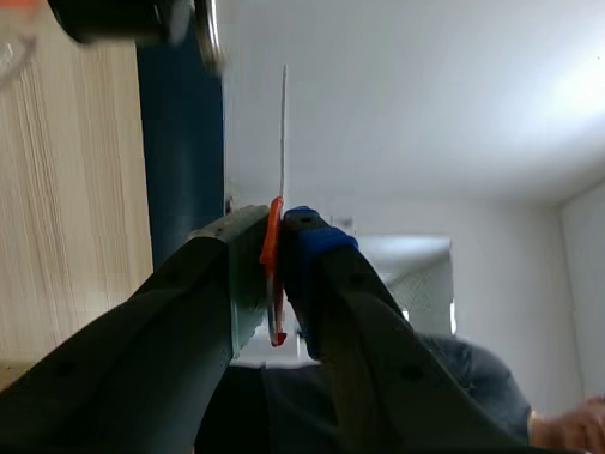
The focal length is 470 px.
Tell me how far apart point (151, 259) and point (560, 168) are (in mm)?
2464

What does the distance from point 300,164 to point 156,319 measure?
255.0cm

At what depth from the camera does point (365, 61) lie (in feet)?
5.529

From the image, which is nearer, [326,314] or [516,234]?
[326,314]

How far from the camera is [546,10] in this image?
1.371 m

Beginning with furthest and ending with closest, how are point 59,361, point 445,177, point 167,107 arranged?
point 445,177
point 167,107
point 59,361

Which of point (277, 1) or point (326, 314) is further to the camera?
point (277, 1)

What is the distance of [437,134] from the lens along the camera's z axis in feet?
7.133

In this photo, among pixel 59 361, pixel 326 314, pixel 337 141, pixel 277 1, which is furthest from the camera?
pixel 337 141

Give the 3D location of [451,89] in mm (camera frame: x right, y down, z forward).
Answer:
(588, -546, 1815)

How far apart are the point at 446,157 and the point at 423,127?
35.4cm

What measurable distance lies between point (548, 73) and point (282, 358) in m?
1.822

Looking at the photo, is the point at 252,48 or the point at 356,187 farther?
the point at 356,187

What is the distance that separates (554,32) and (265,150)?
139.9cm

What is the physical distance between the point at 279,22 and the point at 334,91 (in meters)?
0.452

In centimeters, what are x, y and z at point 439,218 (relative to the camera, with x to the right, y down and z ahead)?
(88.8, -5.5, 301.5)

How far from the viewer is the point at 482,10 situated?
1390 mm

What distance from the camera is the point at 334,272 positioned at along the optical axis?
92 millimetres

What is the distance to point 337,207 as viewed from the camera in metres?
3.052

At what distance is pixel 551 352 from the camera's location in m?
2.798

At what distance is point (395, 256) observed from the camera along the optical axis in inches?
125.51

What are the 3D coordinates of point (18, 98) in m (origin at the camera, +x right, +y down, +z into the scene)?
(-0.168, -0.076, 0.280)

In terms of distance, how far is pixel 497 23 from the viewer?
144.4 cm
